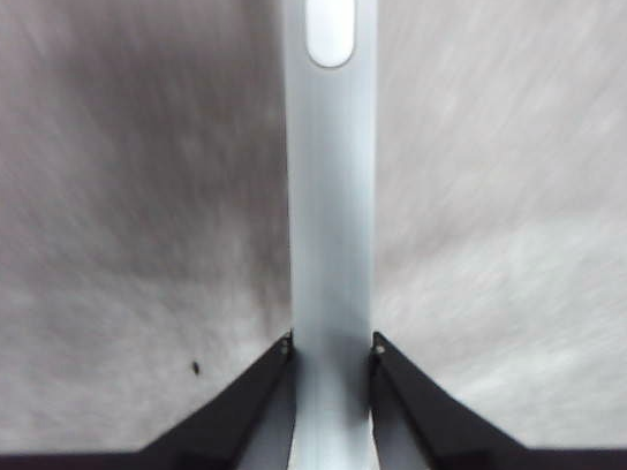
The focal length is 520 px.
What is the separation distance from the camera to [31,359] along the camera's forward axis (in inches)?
7.28

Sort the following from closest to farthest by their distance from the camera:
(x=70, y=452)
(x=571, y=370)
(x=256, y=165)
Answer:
(x=70, y=452) < (x=256, y=165) < (x=571, y=370)

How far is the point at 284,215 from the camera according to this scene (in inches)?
8.41

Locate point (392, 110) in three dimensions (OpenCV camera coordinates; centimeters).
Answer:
(3.5, -5.6, 23.3)

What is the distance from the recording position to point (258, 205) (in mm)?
212

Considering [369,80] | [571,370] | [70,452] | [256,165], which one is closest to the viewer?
[369,80]

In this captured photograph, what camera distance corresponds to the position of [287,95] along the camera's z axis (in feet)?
0.361

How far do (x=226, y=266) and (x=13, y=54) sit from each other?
11.0cm

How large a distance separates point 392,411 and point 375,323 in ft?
0.384

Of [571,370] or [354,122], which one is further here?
[571,370]

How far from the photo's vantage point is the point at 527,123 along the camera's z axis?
24.9 cm

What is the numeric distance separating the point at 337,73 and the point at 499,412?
0.591ft

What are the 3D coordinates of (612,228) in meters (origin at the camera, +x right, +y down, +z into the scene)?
(0.146, -0.003, 0.253)

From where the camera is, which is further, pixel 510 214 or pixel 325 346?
pixel 510 214

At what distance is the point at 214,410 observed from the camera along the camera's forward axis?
9.1cm

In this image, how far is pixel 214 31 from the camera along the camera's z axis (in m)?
0.219

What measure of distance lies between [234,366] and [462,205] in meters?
0.121

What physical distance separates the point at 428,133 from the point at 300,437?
0.158 m

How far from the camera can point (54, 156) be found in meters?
0.197

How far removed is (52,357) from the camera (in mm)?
187

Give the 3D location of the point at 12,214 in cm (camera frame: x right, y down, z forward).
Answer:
(-10.7, -0.7, 19.1)

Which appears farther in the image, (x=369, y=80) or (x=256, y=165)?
(x=256, y=165)

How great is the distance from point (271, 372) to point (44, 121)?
0.146m
